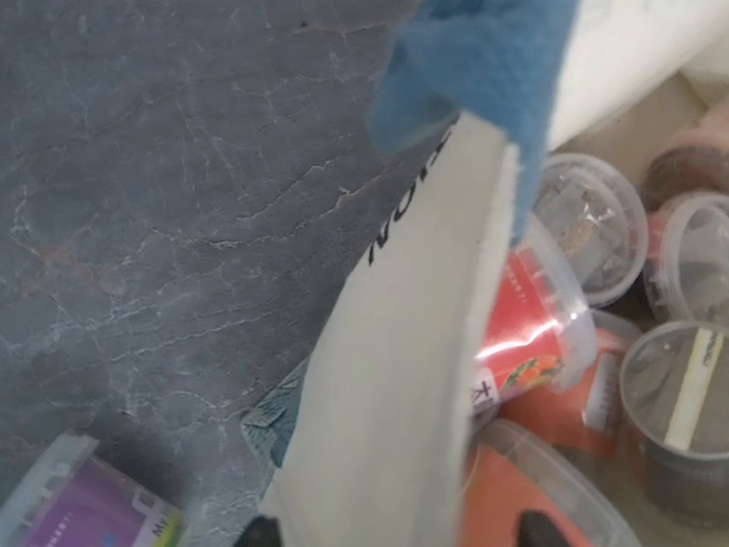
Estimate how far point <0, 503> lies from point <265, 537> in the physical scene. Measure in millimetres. 242
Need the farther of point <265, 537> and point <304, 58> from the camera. point <304, 58>
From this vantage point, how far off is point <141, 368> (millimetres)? 275
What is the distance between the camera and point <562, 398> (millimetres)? 208
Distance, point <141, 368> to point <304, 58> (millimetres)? 179
